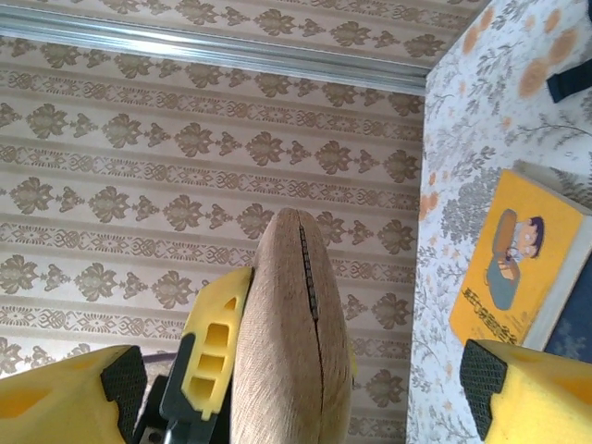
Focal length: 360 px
- If a cord tied at the lens exactly reached the pouch near x=291, y=324, would it be too short for the yellow book near x=513, y=268?
- Yes.
- If I tell someone to run a cable straight from the camera to one object, which needs less cable, the pouch near x=291, y=324 or the yellow book near x=513, y=268?
- The pouch.
- If the yellow book near x=513, y=268 slides left in the image, does the sideways gap between it and the pouch near x=291, y=324 get smaller?
- Yes.
